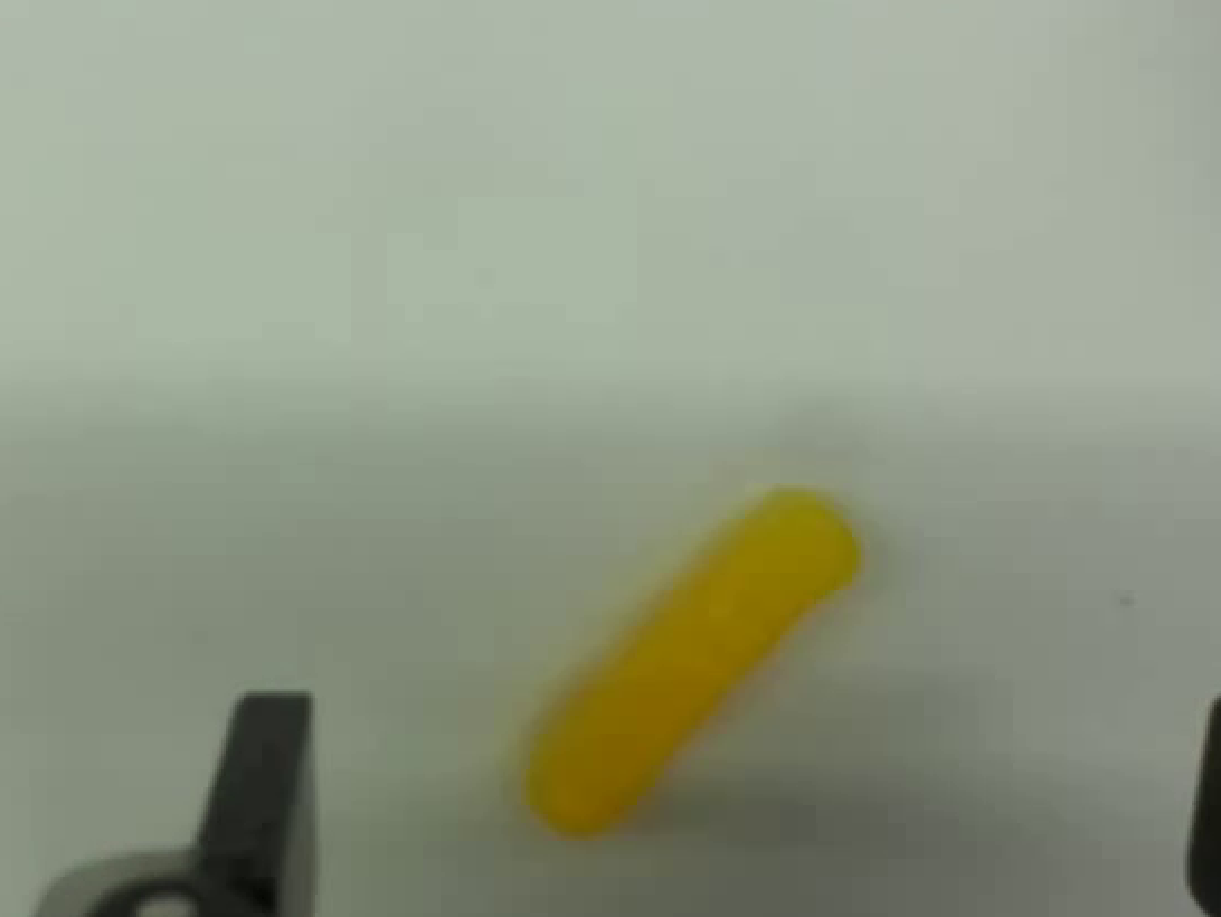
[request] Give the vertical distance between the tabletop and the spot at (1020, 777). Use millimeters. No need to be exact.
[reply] 0
